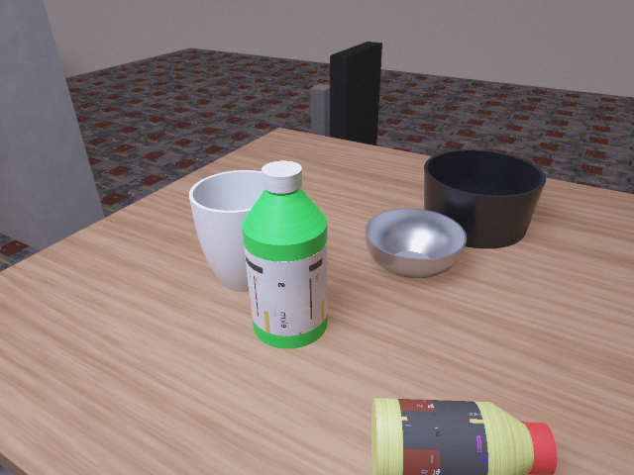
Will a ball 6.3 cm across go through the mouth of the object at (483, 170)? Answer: Yes
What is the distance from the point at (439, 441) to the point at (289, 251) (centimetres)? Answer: 16.1 cm
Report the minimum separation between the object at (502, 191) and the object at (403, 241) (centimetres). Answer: 1.3 cm
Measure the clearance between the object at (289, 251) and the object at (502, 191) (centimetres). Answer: 17.9 cm
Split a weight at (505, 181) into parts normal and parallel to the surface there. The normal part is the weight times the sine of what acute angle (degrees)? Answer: 6°
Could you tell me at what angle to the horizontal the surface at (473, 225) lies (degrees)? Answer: 84°
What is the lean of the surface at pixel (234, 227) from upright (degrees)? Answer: 1°
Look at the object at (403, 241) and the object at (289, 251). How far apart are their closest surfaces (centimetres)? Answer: 6.7 cm
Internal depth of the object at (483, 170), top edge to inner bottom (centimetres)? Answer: 6.6 cm
